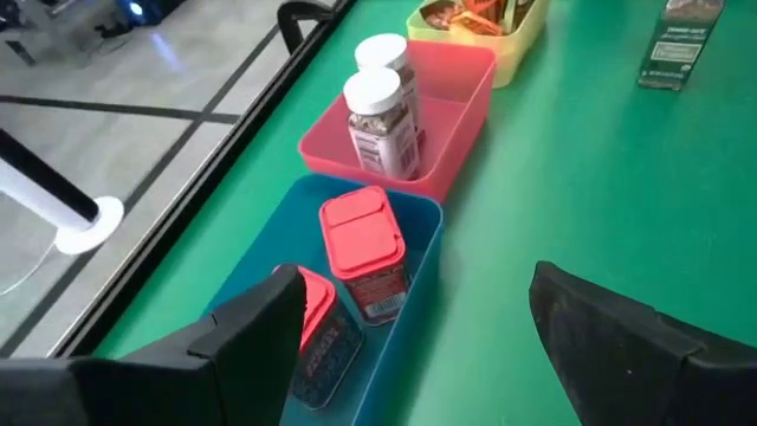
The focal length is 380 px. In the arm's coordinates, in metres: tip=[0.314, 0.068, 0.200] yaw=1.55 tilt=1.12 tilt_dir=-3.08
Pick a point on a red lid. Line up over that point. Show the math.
Red lid: pixel (358, 223)
Where the gripper would land: below the picture
Gap right in the picture ≈ -0.043 m
Gap up in the picture ≈ 0.118 m
Picture right, in the arm's axes = (cos(yaw), sin(yaw)) = (cos(1.55), sin(1.55)) = (0.021, 1.000)
Picture up, in the arm's axes = (-sin(yaw), cos(yaw)) = (-1.000, 0.021)
Move = gap right * picture right + gap up * picture up = -0.043 * (0.021, 1.000) + 0.118 * (-1.000, 0.021) = (-0.119, -0.041) m
Target = tip + move = (0.314, 0.068) + (-0.119, -0.041) = (0.195, 0.027) m
Distance to move = sqrt((-0.119)^2 + (-0.041)^2) = 0.126 m
Lined up before moving (within 0.02 m)? 0.126 >= 0.02, so no
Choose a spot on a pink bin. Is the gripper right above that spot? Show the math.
Pink bin: pixel (455, 66)
Where the gripper would land: below the picture
Gap right in the picture ≈ 0.054 m
Gap up in the picture ≈ 0.353 m
Picture right, in the arm's axes = (cos(yaw), sin(yaw)) = (cos(1.55), sin(1.55)) = (0.021, 1.000)
Picture up, in the arm's axes = (-sin(yaw), cos(yaw)) = (-1.000, 0.021)
Move = gap right * picture right + gap up * picture up = 0.054 * (0.021, 1.000) + 0.353 * (-1.000, 0.021) = (-0.352, 0.061) m
Target = tip + move = (0.314, 0.068) + (-0.352, 0.061) = (-0.038, 0.129) m
Distance to move = sqrt((-0.352)^2 + 0.061^2) = 0.357 m
Lined up (within 0.02 m)? 0.357 >= 0.02, so no
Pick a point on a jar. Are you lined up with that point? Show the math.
Jar: pixel (380, 120)
Where the gripper would land: below the picture
Gap right in the picture ≈ -0.025 m
Gap up in the picture ≈ 0.209 m
Picture right, in the arm's axes = (cos(yaw), sin(yaw)) = (cos(1.55), sin(1.55)) = (0.021, 1.000)
Picture up, in the arm's axes = (-sin(yaw), cos(yaw)) = (-1.000, 0.021)
Move = gap right * picture right + gap up * picture up = -0.025 * (0.021, 1.000) + 0.209 * (-1.000, 0.021) = (-0.210, -0.021) m
Target = tip + move = (0.314, 0.068) + (-0.210, -0.021) = (0.104, 0.047) m
Distance to move = sqrt((-0.210)^2 + (-0.021)^2) = 0.211 m
Lined up (within 0.02 m)? 0.211 >= 0.02, so no
